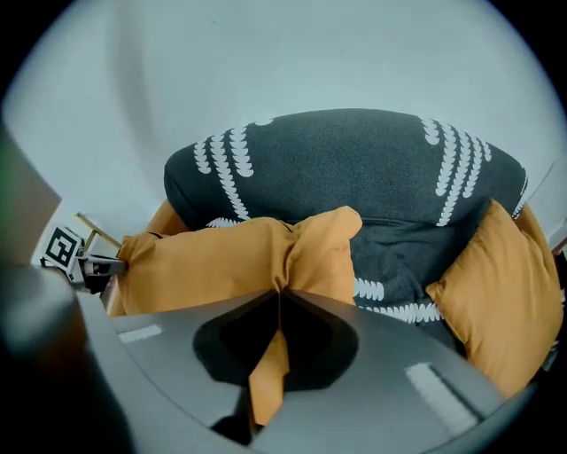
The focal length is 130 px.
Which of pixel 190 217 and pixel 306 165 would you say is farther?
pixel 190 217

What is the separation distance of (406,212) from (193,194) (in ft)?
2.122

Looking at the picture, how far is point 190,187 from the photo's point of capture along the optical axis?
0.380 meters

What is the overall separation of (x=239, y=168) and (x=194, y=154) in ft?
0.505

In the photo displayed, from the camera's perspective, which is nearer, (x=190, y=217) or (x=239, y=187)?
(x=239, y=187)

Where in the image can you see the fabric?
(281, 284)

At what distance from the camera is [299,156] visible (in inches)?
10.70

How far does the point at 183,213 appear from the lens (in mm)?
422

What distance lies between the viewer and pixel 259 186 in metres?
0.338

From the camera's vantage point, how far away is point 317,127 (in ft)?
0.758

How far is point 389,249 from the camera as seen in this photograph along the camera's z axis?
296 mm

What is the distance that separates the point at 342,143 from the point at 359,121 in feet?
0.188

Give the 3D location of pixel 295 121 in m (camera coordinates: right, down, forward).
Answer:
(0.026, -0.218, 0.238)

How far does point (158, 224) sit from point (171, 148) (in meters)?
0.268

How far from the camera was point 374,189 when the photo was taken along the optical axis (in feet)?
0.903

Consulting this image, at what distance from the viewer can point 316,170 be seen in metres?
0.283

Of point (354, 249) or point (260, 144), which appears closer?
point (260, 144)

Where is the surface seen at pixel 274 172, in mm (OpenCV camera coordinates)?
(-21, -126, 306)
